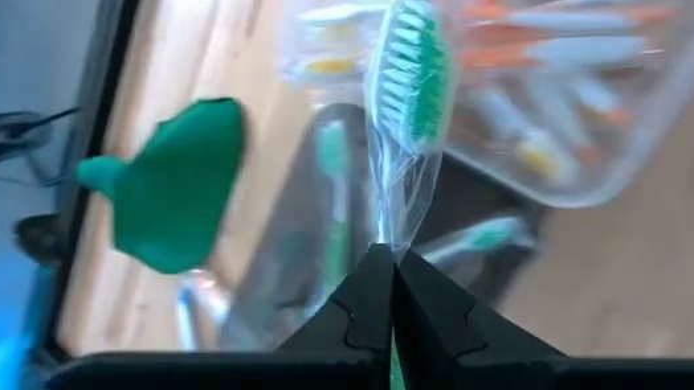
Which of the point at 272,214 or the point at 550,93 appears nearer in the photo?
the point at 550,93

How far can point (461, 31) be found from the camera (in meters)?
0.231

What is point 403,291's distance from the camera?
8.4 cm

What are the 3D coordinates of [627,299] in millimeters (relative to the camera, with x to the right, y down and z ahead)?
(169, 63, 254)

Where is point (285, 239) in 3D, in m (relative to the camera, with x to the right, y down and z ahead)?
(-0.050, 0.037, 0.349)

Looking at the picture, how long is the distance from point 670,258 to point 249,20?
0.350m

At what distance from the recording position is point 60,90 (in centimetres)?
189.3

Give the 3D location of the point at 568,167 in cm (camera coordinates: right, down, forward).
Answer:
(11.8, -1.5, 22.6)

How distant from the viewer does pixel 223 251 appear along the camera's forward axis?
1.264 ft

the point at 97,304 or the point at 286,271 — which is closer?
the point at 286,271

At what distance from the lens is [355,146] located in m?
0.251

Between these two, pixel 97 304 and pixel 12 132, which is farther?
pixel 12 132

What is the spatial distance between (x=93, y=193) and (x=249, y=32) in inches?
9.81

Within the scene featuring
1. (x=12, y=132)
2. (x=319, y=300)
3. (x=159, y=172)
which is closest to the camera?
(x=319, y=300)

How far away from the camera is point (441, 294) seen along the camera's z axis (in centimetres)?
7.6

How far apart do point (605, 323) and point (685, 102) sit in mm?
137

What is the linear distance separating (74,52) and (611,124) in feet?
7.093

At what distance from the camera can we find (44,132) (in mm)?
1704

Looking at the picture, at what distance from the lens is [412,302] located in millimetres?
78

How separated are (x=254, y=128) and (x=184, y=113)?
69 mm

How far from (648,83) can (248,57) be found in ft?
0.947

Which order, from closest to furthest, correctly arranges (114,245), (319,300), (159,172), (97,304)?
(319,300) < (159,172) < (114,245) < (97,304)

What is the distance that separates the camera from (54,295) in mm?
477
